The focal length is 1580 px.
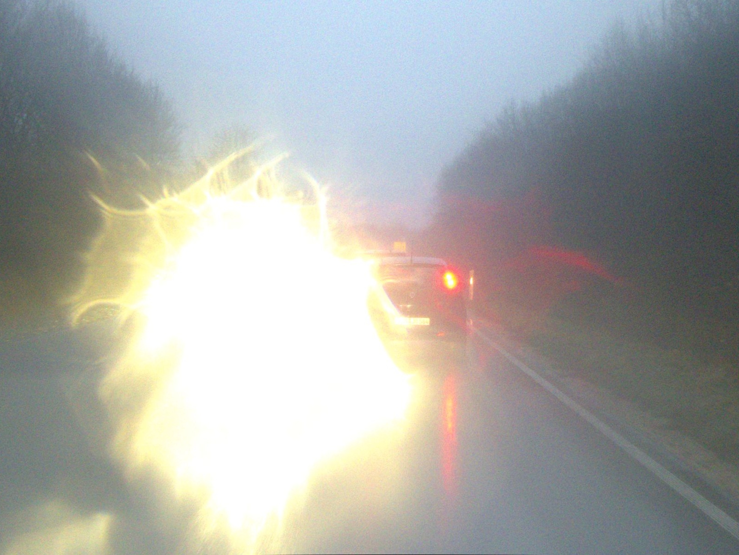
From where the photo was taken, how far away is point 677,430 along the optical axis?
13863 millimetres

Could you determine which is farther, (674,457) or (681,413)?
(681,413)

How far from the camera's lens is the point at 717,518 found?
942cm

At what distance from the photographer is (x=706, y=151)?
1360 inches

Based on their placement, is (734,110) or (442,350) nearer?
(442,350)

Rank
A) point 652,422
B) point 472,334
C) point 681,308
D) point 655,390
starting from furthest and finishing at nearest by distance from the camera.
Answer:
point 681,308 > point 472,334 > point 655,390 > point 652,422

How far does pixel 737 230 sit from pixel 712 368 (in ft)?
50.4

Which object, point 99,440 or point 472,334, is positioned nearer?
point 99,440

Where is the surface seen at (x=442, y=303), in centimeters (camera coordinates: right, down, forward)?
(105, 37, 2277)

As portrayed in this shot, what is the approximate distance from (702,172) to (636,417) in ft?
68.2

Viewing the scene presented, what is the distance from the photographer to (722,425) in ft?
45.4

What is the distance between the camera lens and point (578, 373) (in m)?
20.9

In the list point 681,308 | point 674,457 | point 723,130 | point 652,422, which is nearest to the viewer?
point 674,457

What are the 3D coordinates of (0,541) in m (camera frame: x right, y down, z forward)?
(-1.95, 1.38, 8.40)

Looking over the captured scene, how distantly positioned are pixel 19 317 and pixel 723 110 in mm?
16927

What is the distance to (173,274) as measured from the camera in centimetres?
4769

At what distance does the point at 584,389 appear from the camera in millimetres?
18481

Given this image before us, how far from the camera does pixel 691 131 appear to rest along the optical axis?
34.5 m

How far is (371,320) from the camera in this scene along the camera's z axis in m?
22.5

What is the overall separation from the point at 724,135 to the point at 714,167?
2.36 feet

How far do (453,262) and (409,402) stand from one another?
213 cm

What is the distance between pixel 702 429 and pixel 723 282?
67.8 feet

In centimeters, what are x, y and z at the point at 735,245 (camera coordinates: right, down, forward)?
(785, -67, 3388)
